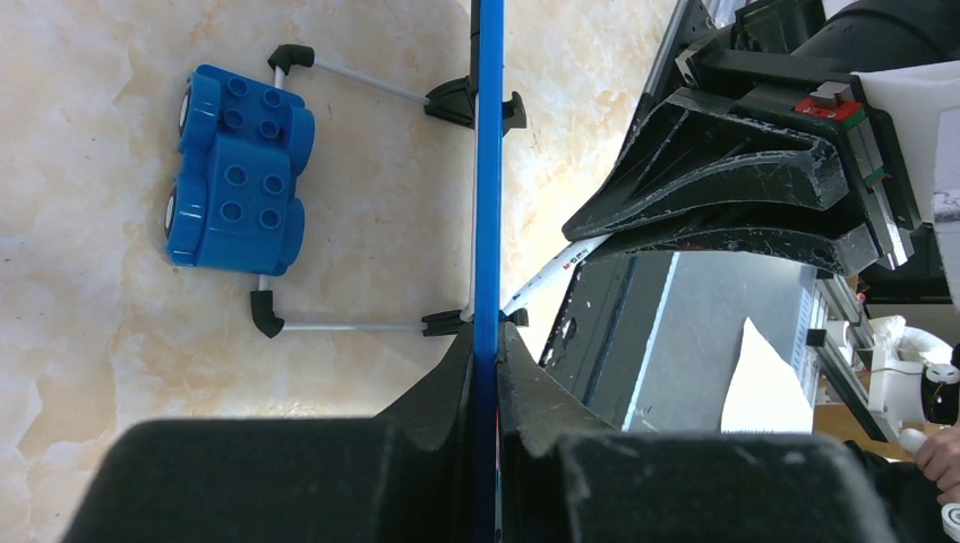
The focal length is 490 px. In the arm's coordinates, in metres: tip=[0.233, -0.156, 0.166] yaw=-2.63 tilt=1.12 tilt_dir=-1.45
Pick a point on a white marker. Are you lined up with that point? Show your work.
White marker: at (577, 249)
Where the gripper would land, going straight down: (317, 330)
Error right in the picture ≈ 0.091 m
Error up in the picture ≈ 0.041 m
Picture right, in the arm's axes = (cos(yaw), sin(yaw)) = (cos(-2.63), sin(-2.63)) = (-0.872, -0.490)
Picture up, in the arm's axes = (-sin(yaw), cos(yaw)) = (0.490, -0.872)
Move = error right × picture right + error up × picture up = 0.091 × (-0.872, -0.490) + 0.041 × (0.490, -0.872) = (-0.059, -0.080) m
New position = tip + move = (0.233, -0.156) + (-0.059, -0.080) = (0.174, -0.236) m
Length of the move = √((-0.059)² + (-0.080)²) = 0.099 m
Lined up (within 0.02 m)? 0.099 ≥ 0.02, so no
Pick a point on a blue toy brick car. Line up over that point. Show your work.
Blue toy brick car: at (234, 223)
Where the gripper would land, going straight down: (317, 330)
Error right in the picture ≈ -0.051 m
Error up in the picture ≈ 0.047 m
Picture right, in the arm's axes = (cos(yaw), sin(yaw)) = (cos(-2.63), sin(-2.63)) = (-0.872, -0.490)
Picture up, in the arm's axes = (-sin(yaw), cos(yaw)) = (0.490, -0.872)
Move = error right × picture right + error up × picture up = -0.051 × (-0.872, -0.490) + 0.047 × (0.490, -0.872) = (0.068, -0.016) m
New position = tip + move = (0.233, -0.156) + (0.068, -0.016) = (0.301, -0.172) m
Length of the move = √(0.068² + (-0.016)²) = 0.070 m
Lined up already (within 0.02 m)? 0.070 ≥ 0.02, so no
